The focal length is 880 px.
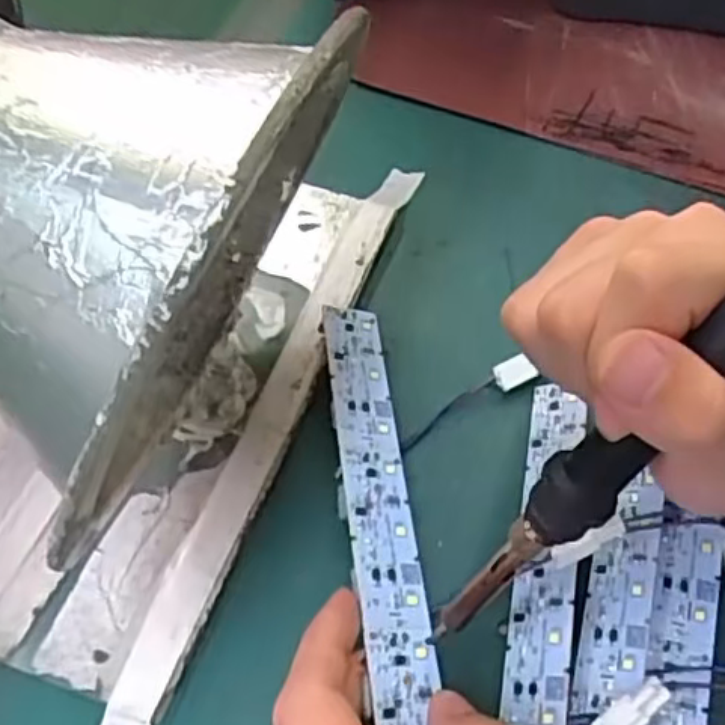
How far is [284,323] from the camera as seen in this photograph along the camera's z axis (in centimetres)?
37.6

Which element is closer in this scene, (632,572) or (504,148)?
(632,572)

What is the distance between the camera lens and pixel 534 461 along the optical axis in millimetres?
332

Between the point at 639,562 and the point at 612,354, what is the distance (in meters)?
0.133

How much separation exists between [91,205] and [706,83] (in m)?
0.347

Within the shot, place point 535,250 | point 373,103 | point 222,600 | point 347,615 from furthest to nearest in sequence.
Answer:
point 373,103 → point 535,250 → point 222,600 → point 347,615

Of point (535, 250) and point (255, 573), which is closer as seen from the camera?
point (255, 573)

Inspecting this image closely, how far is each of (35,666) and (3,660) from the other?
0.036ft

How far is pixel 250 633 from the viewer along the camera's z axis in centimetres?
31.7

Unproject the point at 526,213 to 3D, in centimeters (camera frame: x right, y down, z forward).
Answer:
(7.7, -7.0, 40.2)

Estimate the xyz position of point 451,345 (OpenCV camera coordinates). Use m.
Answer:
(0.038, -0.007, 0.368)

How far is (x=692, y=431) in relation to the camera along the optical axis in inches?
7.63

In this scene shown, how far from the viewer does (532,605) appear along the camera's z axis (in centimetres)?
30.2

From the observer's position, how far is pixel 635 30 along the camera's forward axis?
45.1cm

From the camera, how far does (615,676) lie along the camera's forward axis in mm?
287

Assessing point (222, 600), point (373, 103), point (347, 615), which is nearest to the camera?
point (347, 615)

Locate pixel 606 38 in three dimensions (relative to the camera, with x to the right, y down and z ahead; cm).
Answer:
(13.1, -17.5, 44.8)

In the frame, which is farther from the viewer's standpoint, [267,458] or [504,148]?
[504,148]

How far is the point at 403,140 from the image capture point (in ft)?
1.385

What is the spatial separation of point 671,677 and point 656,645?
1.1 cm

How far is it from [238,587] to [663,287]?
7.69 inches

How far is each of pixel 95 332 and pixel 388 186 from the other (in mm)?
230

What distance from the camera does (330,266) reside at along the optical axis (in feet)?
1.250
